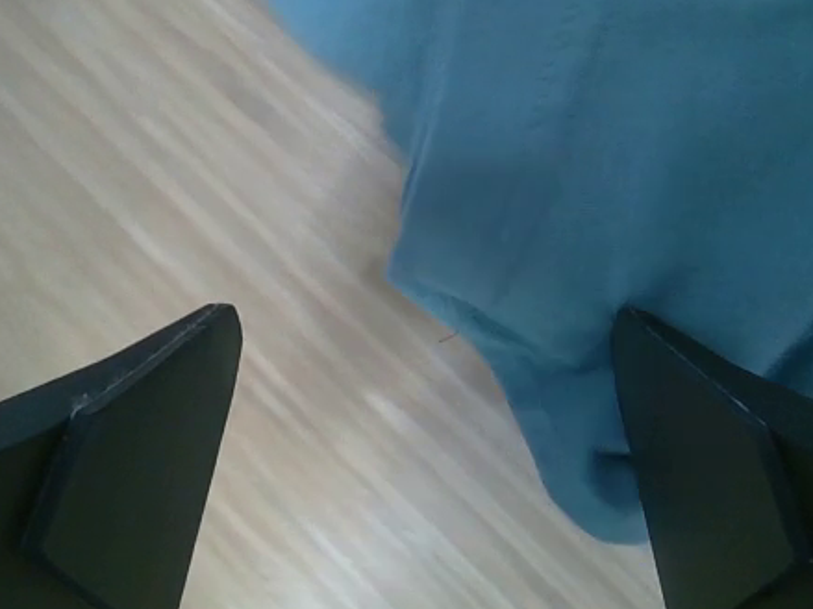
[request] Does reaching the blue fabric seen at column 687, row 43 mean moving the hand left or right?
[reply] right
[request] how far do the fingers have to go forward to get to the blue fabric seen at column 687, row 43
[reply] approximately 0.024 meters
